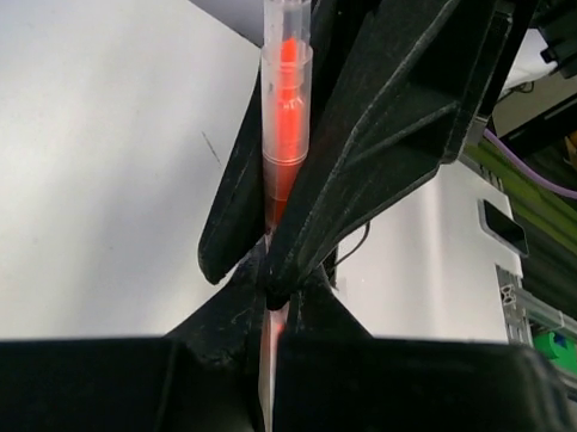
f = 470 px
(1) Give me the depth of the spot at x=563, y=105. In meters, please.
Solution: Depth: 3.195 meters.
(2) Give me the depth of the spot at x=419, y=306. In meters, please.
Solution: Depth: 0.682 meters.
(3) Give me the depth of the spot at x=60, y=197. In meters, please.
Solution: Depth: 0.438 meters.
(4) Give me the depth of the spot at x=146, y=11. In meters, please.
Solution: Depth: 0.607 meters.
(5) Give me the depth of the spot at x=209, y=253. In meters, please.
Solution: Depth: 0.106 meters.
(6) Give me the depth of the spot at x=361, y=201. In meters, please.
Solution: Depth: 0.129 meters.
